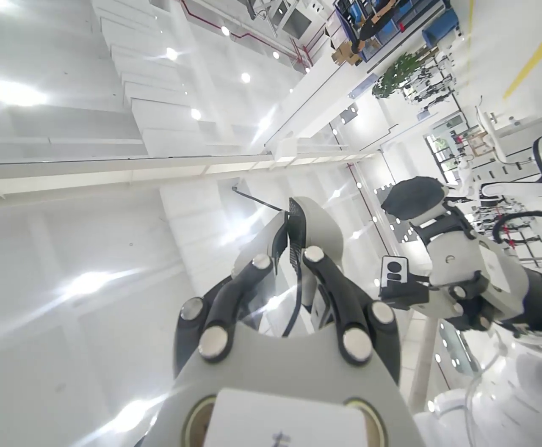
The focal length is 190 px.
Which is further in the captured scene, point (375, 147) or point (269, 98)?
point (375, 147)

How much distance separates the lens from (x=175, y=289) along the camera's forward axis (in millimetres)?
5205

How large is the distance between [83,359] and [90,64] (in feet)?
25.904

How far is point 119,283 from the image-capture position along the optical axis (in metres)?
4.623

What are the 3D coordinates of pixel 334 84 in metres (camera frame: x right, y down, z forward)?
(1.341, -3.534, 5.349)

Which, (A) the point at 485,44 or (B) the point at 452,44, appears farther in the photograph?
(B) the point at 452,44

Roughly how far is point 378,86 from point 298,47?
7336mm

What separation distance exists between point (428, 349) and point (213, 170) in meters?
8.823

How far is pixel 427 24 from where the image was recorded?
3.844 meters

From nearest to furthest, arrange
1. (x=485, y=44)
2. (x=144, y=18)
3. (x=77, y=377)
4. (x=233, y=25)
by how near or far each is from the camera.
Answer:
(x=485, y=44) → (x=77, y=377) → (x=144, y=18) → (x=233, y=25)

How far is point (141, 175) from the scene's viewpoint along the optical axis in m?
4.764

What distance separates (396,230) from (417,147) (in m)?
3.772

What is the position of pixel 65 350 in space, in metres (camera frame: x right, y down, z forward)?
(-4.580, 2.926, 3.854)

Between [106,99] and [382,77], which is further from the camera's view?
[106,99]

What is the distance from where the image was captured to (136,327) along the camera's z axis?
457.1cm

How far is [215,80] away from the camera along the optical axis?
23.917 ft

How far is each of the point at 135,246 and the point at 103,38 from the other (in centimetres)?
666.8

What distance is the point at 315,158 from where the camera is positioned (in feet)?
26.466

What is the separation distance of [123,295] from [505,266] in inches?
253.21

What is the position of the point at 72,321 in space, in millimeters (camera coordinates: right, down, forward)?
(-4619, 2407, 4036)

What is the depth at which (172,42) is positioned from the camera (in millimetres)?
7119

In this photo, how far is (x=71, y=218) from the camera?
4446 millimetres

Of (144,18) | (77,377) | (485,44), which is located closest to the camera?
(485,44)
